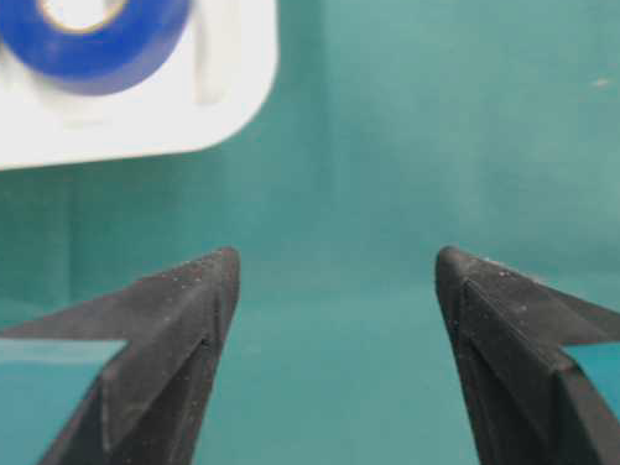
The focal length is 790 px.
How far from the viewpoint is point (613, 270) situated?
0.917 feet

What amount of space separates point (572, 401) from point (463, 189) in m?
0.202

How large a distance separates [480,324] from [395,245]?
15.9 cm

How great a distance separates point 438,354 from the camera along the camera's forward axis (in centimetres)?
28.4

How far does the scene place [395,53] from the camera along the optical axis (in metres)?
0.304

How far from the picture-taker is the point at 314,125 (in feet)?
0.999

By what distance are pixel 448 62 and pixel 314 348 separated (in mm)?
119

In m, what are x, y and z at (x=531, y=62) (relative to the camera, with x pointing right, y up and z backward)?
(0.083, 0.064, -0.296)

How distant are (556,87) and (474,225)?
0.060m

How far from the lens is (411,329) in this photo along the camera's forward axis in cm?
28.7

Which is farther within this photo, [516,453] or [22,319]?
[22,319]

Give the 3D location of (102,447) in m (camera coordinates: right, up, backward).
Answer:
(-0.025, -0.026, -0.094)

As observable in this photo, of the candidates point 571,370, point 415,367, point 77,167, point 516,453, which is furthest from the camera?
point 77,167

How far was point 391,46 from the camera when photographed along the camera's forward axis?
305 mm

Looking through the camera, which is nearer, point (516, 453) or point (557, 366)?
point (557, 366)

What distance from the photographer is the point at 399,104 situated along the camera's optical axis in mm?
301

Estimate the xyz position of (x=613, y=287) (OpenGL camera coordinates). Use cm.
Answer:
(10.7, -1.9, -27.9)

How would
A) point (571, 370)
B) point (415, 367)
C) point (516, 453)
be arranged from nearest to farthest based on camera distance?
point (571, 370), point (516, 453), point (415, 367)

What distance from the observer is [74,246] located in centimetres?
31.2

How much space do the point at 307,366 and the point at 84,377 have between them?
0.201 m

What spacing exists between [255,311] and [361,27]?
0.385 ft

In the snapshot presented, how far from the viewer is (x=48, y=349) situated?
101mm
